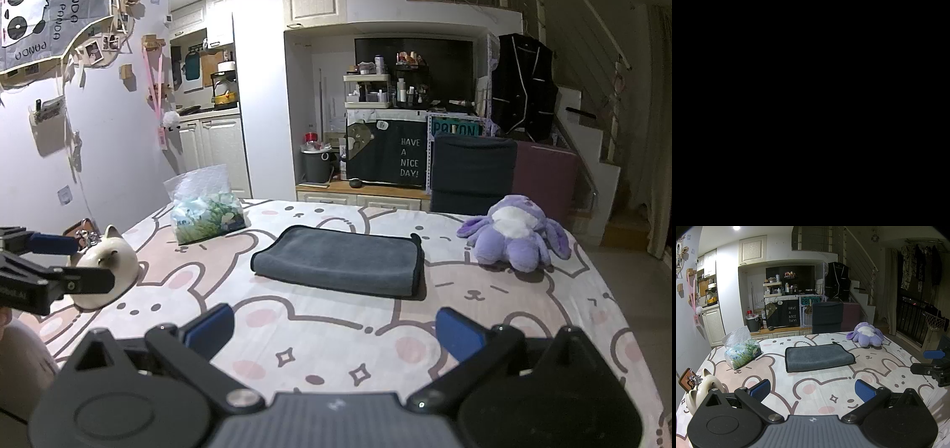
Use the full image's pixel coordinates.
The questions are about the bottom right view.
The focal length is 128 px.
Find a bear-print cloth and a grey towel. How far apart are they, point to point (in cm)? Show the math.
Bear-print cloth: at (830, 389), depth ~ 43.3 cm
Grey towel: at (819, 358), depth ~ 58.2 cm
Gap in the image plane ~ 10.8 cm
Depth gap = 58.2 - 43.3 = 14.9 cm
Straight-line distance = sqrt(gap in the image plane**2 + depth gap**2) = sqrt(10.8**2 + 14.9**2) = 18.4 cm
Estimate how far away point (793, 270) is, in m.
2.142
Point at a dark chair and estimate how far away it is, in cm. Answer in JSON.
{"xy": [827, 317], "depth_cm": 145.0}
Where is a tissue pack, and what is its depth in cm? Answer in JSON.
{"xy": [743, 352], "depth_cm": 52.2}
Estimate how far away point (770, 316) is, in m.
2.210
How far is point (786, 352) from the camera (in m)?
0.618
